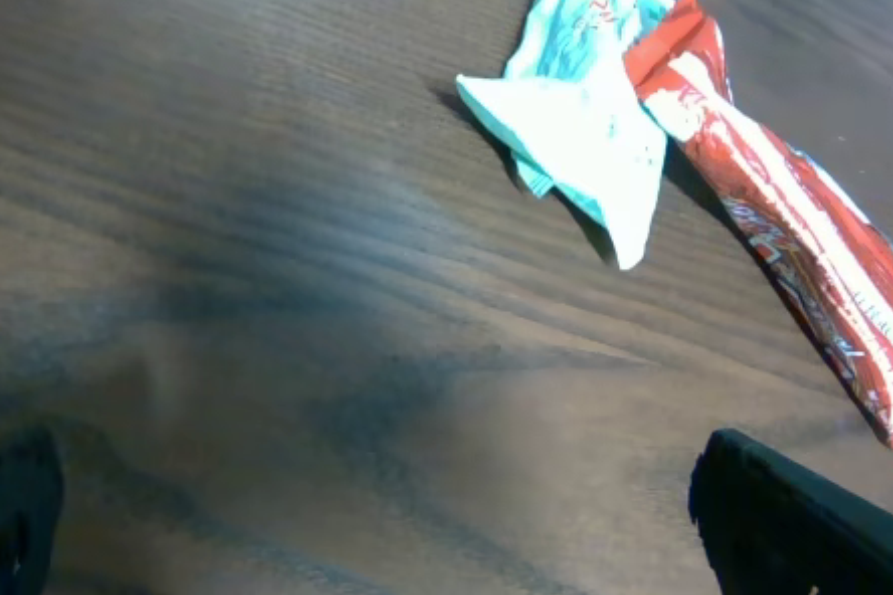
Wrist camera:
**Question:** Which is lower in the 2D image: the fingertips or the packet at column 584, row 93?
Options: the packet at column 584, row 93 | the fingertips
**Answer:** the fingertips

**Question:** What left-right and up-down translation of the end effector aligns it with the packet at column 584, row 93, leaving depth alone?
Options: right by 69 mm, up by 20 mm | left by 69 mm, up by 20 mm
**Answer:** right by 69 mm, up by 20 mm

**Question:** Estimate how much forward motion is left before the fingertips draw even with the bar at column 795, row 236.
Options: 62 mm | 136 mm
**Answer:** 136 mm

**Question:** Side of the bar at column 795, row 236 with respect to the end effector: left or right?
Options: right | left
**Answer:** right

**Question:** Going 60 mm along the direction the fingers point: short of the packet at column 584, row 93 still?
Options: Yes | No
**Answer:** Yes

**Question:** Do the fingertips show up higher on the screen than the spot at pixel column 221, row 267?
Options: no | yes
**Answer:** no

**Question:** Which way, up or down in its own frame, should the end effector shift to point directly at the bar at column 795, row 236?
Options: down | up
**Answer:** down

